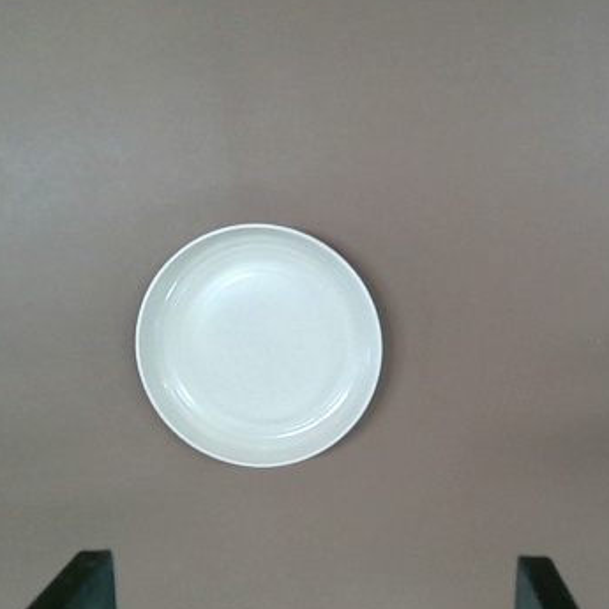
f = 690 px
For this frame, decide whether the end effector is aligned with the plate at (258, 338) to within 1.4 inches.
No
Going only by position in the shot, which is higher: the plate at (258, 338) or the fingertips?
The plate at (258, 338)
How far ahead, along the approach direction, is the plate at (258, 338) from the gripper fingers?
16 inches
